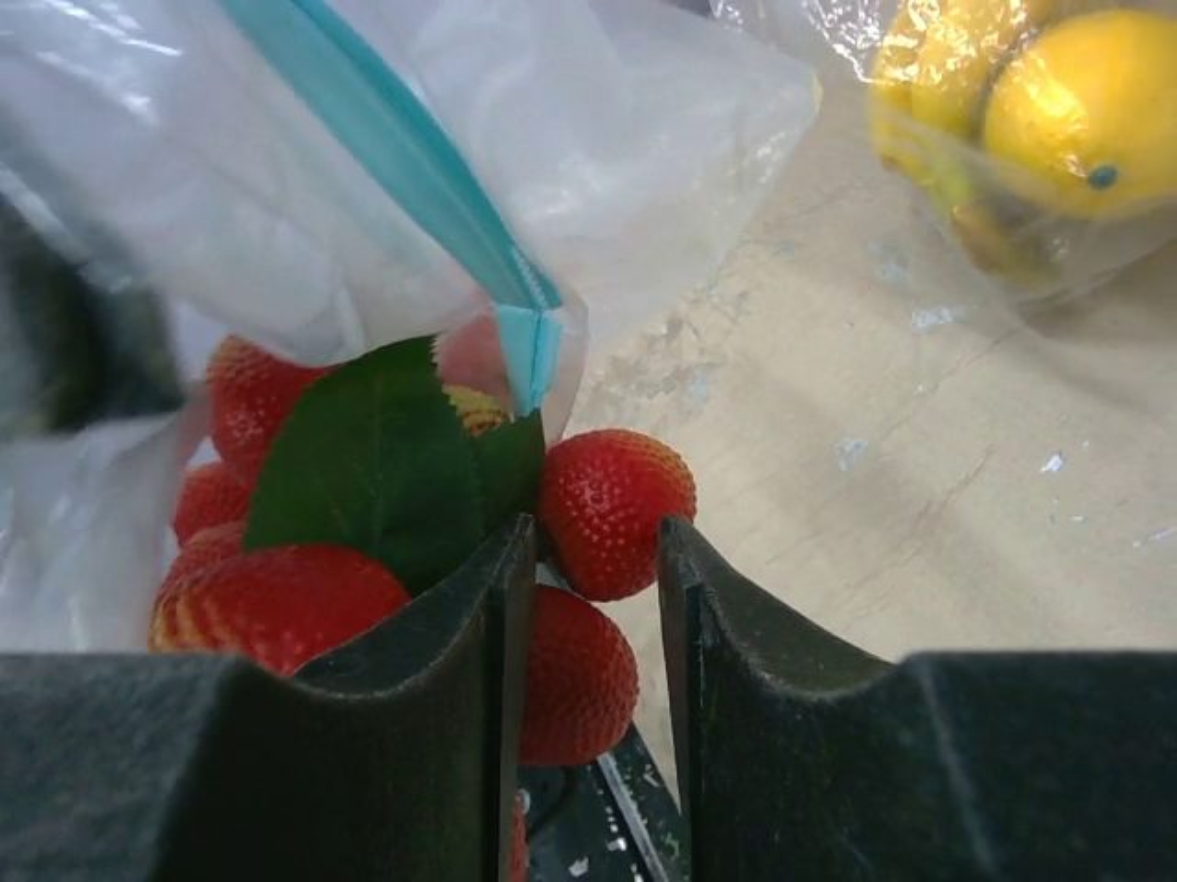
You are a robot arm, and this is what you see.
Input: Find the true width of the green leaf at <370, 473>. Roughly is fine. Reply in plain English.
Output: Maybe 4 centimetres.
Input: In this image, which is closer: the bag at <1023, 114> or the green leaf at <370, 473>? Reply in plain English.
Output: The nearer one is the green leaf.
